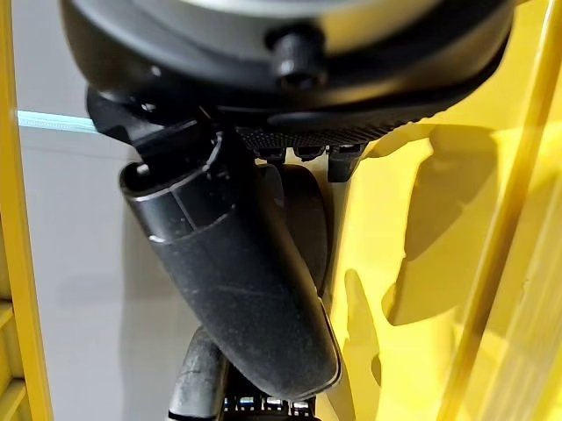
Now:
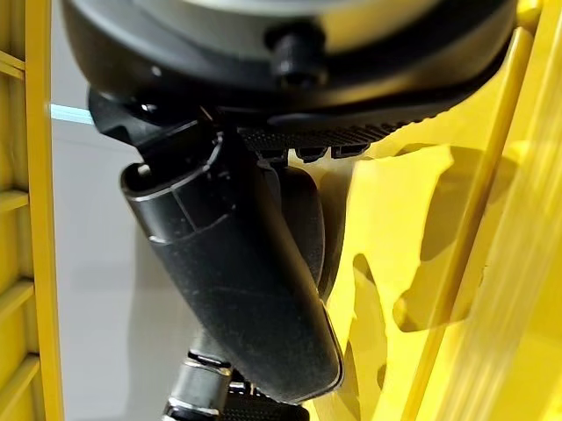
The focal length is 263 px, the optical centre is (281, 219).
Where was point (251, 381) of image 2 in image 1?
on the gripper
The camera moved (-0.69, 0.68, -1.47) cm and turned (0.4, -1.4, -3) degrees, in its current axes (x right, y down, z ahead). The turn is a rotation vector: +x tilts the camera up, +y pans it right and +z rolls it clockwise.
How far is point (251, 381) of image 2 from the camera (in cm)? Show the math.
Match in image 1: it moves with the camera, so can't triangulate
Depth ~ 7.9 cm
